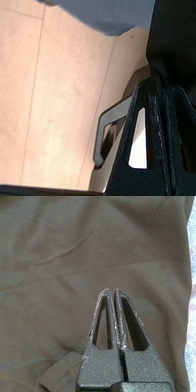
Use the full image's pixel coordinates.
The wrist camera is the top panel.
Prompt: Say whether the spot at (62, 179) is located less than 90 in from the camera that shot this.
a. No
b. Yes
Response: b.

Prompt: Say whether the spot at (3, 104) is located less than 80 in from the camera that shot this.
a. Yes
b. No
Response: a.

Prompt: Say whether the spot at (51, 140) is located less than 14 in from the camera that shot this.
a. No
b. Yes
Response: a.

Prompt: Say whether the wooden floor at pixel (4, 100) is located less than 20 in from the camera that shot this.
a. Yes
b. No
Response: b.

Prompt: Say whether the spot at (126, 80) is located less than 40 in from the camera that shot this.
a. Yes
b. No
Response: a.

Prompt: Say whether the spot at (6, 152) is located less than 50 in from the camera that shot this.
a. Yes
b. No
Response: a.

